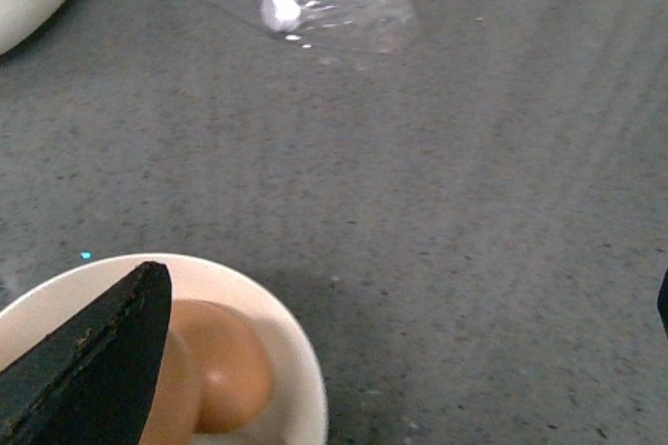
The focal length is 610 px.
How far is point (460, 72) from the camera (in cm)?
42.7
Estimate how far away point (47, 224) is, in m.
0.282
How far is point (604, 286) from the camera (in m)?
0.306
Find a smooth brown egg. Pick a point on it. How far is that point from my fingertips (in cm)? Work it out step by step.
Where the fingertips would meet: pixel (401, 280), depth ≈ 10.0 cm
Smooth brown egg: pixel (225, 345), depth ≈ 20.8 cm
Ahead = object depth - fingertip depth = 20.8 - 10.0 = 10.8 cm
Right of the fingertips ≈ -5.2 cm
Down from the fingertips ≈ 4.7 cm
Straight-line distance = √(ahead² + right² + down²) = √(10.8² + (-5.2)² + 4.7²) = 12.9 cm
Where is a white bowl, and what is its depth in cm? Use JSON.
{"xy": [283, 441], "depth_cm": 20.1}
